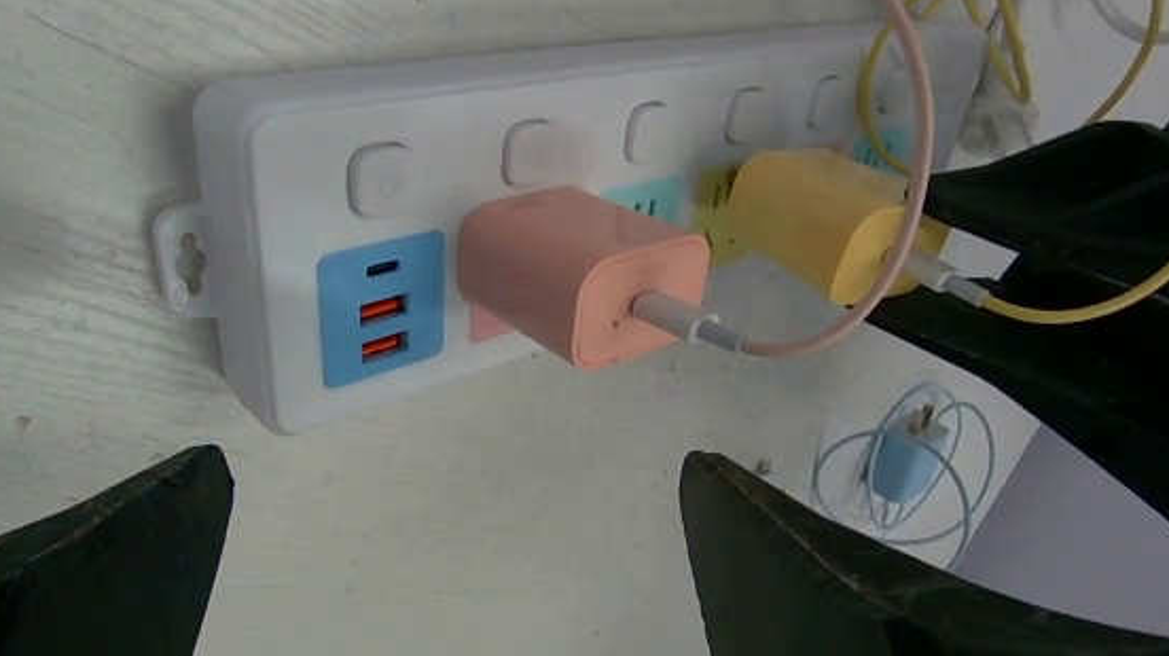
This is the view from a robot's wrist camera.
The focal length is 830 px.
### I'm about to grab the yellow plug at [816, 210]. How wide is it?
Around 0.048 metres

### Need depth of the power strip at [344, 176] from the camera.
Around 0.175 metres

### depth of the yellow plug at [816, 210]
Around 0.215 metres

